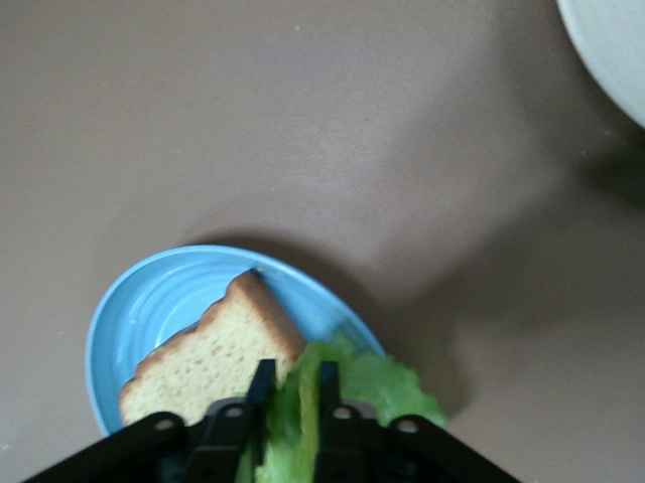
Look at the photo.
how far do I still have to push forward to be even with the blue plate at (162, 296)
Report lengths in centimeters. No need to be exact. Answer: About 7 cm, forward only.
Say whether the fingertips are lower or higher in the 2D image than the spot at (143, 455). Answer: The fingertips are higher in the 2D image.
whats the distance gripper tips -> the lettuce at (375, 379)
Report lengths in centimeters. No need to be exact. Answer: About 3 cm from the lettuce at (375, 379).
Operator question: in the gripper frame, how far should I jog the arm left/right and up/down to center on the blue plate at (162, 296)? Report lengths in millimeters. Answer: The gripper should go 84 mm left and 21 mm up.
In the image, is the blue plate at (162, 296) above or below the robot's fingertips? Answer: In the image, the blue plate at (162, 296) is above the robot's fingertips.
